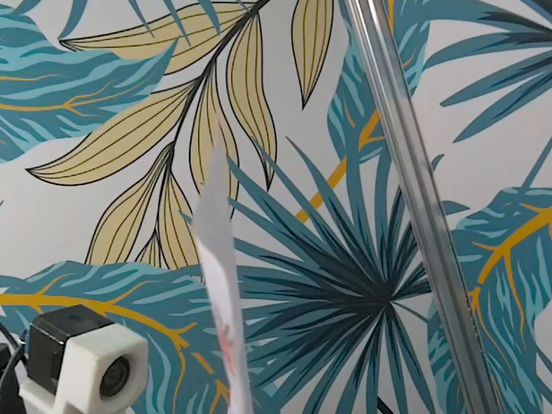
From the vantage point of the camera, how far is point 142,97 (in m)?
0.69

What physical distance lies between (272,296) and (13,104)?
395 mm

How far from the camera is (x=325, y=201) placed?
732 mm

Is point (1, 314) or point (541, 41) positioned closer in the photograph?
point (541, 41)

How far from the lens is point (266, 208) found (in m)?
0.71

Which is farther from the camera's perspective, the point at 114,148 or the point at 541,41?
the point at 114,148

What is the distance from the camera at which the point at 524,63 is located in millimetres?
531

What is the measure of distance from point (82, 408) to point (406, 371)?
24.30 inches

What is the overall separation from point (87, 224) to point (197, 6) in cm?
29.5

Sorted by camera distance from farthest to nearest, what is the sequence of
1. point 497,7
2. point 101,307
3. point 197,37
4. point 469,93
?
point 197,37, point 101,307, point 469,93, point 497,7

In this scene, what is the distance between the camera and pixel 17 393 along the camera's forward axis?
0.27 metres

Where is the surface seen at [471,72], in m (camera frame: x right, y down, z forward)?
(0.211, -0.132, 0.607)

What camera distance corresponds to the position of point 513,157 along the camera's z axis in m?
0.58

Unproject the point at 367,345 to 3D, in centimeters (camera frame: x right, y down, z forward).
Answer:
(12.8, 18.5, 73.6)

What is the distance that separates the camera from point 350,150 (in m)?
0.74

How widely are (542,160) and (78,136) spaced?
526 mm

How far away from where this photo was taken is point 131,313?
0.67 metres

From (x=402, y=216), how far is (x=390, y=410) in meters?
0.26

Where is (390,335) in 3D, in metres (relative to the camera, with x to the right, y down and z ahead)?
(0.162, 0.173, 0.744)

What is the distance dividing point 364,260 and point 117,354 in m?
0.56

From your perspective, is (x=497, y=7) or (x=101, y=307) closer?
(x=497, y=7)

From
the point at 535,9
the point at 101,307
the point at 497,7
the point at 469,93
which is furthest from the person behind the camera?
the point at 101,307

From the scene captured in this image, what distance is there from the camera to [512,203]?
23.57 inches
